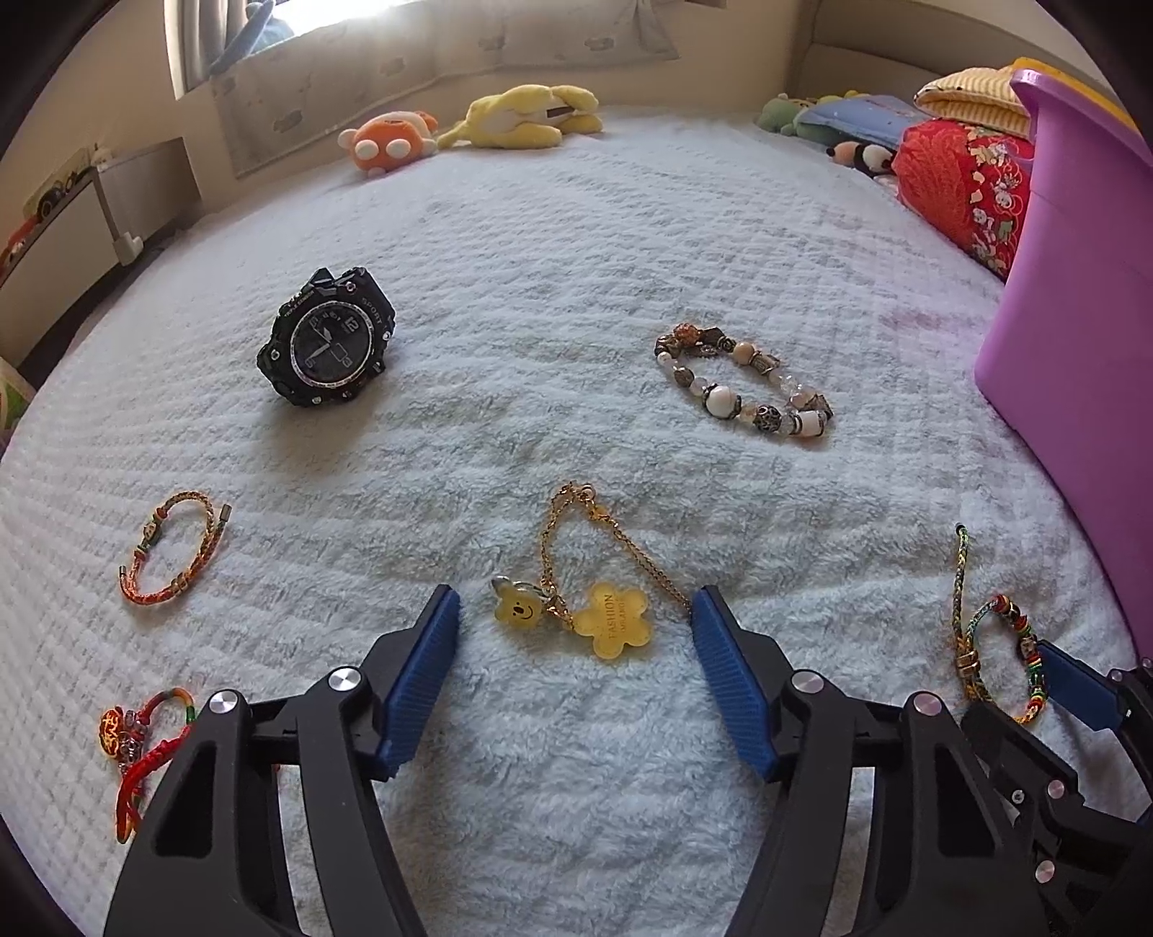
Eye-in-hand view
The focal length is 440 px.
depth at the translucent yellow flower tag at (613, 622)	10.9 cm
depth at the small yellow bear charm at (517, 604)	11.0 cm
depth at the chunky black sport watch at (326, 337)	15.7 cm
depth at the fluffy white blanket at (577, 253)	24.2 cm
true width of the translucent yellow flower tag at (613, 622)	2.0 cm
